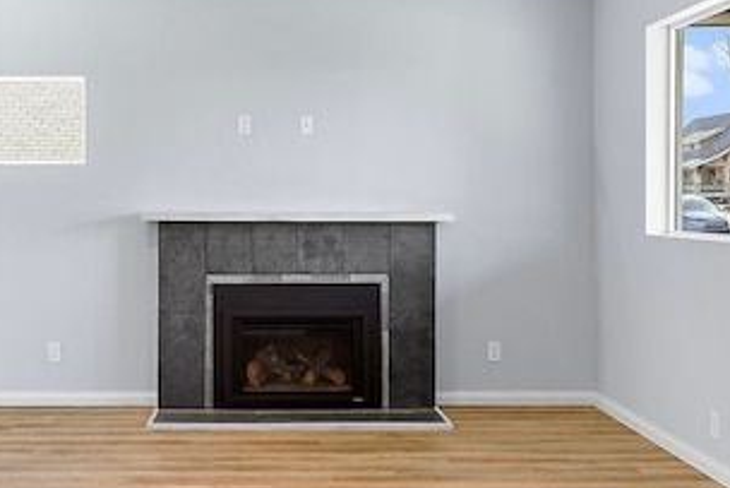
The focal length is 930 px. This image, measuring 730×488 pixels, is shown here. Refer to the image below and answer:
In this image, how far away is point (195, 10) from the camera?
5.48 m

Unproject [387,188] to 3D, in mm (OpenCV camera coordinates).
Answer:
(128, -336, 5676)

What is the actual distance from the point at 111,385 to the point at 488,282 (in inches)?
93.0

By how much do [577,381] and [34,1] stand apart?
13.1 feet

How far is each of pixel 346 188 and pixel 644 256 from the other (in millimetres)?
1702

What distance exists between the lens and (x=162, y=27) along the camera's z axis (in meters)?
5.46

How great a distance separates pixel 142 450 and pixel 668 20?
340 cm

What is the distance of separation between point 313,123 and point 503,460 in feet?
7.34

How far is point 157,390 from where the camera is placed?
5463 mm

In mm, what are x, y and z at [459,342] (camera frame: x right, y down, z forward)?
(558, 592, 5752)

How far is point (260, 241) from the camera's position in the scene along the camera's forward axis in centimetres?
547

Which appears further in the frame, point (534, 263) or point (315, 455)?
point (534, 263)

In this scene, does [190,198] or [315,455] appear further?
[190,198]

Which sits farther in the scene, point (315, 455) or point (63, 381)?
point (63, 381)

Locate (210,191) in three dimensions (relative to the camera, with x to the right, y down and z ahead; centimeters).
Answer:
(-94, -32, 555)

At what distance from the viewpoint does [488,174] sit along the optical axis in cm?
575

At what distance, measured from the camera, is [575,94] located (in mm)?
5770

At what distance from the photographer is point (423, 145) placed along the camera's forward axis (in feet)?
18.6

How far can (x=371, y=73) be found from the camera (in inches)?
221

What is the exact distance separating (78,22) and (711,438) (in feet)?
13.3

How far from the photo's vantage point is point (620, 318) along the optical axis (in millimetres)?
5508
